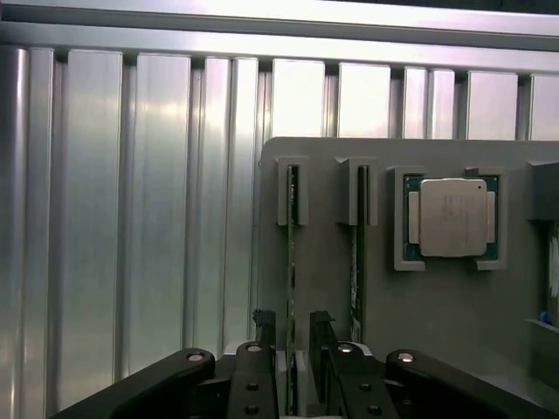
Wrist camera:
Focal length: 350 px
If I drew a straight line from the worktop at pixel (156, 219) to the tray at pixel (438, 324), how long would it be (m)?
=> 0.177 m
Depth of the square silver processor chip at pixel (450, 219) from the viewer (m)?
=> 0.187 m
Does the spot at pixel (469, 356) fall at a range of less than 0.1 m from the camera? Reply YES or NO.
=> NO
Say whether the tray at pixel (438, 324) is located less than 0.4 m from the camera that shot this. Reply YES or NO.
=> YES
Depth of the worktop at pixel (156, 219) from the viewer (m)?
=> 0.203 m
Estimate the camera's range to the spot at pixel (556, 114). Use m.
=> 0.210 m
